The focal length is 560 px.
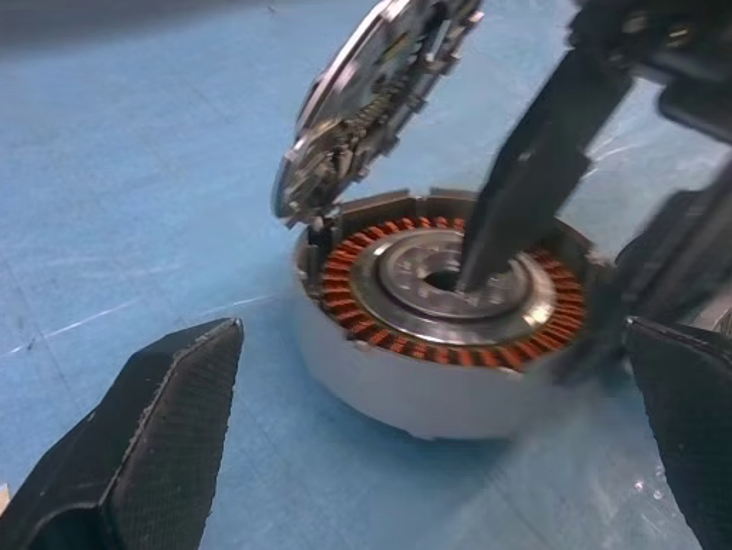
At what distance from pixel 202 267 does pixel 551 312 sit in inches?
5.05

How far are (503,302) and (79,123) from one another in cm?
24.2

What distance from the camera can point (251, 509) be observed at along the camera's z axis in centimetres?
14.6

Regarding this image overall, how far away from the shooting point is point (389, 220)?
18.6cm

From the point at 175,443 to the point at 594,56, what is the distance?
4.77 inches

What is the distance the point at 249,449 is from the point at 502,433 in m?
0.071

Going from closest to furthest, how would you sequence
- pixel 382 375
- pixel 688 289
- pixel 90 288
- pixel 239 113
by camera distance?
pixel 688 289 < pixel 382 375 < pixel 90 288 < pixel 239 113

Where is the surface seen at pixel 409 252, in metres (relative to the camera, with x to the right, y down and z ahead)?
(0.013, -0.006, 0.168)

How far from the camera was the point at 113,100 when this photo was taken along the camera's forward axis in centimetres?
30.5

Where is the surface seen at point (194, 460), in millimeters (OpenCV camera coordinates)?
(-25, 27, 80)

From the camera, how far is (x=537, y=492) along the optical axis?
0.497ft

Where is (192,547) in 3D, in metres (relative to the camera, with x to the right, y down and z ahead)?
(-0.025, 0.039, 0.079)

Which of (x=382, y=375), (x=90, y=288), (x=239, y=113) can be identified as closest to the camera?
(x=382, y=375)

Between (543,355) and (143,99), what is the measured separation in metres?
0.263

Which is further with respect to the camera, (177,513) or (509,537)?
(509,537)

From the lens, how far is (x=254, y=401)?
6.68 inches

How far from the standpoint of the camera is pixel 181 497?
7.5cm

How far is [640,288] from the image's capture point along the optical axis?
0.398 feet

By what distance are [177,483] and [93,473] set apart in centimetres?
1.6

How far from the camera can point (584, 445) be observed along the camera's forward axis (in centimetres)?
16.3

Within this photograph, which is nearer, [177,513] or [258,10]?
[177,513]

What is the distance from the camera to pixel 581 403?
173 millimetres
